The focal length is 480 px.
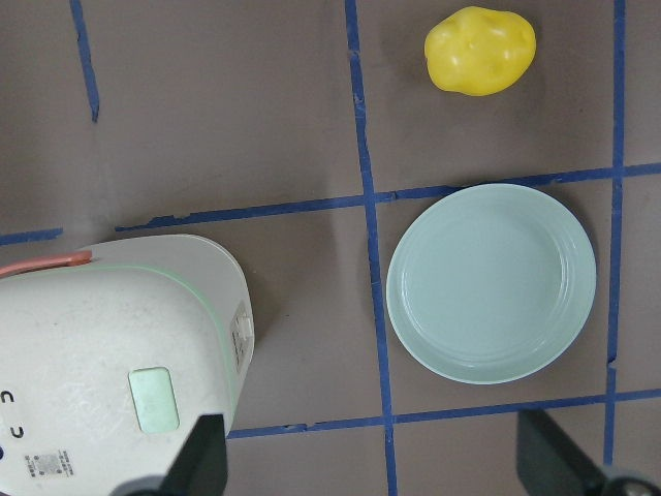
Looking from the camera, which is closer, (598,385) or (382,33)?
(382,33)

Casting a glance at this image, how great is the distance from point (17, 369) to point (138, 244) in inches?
5.35

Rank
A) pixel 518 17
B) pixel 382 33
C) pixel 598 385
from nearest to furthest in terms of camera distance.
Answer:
pixel 518 17
pixel 382 33
pixel 598 385

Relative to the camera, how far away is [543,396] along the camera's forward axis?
19.98 inches

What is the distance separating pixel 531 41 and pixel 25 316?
1.391 feet

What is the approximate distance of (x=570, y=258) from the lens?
0.461 m

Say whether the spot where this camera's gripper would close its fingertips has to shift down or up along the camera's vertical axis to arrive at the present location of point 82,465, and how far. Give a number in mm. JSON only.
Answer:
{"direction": "down", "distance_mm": 86}

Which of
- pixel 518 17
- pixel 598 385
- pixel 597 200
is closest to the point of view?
pixel 518 17

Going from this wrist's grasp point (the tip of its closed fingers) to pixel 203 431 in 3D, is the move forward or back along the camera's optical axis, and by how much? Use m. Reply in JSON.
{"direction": "back", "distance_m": 0.027}

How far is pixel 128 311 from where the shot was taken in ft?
0.968

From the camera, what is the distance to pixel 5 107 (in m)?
0.442

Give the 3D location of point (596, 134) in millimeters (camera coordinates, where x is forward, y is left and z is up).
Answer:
(448, -244, 103)

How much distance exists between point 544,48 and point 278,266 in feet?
1.050

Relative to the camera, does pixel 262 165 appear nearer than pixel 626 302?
Yes

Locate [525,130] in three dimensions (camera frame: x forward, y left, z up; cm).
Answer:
(44.7, -17.7, 10.7)

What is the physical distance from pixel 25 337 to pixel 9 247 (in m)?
0.227

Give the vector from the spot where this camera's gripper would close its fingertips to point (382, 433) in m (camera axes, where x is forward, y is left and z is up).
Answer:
(0.357, -0.039, -0.144)

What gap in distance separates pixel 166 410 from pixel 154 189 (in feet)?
0.758

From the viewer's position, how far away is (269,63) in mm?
434

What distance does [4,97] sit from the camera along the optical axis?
0.440 m

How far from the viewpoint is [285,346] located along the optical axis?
495mm

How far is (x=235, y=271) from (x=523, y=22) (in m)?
0.323

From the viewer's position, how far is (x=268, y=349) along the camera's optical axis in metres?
0.495

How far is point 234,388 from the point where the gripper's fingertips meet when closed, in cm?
21.0

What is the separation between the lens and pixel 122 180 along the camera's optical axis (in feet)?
1.500

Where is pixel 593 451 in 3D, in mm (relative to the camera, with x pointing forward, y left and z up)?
(523, -283, -227)

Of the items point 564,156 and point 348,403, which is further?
point 348,403
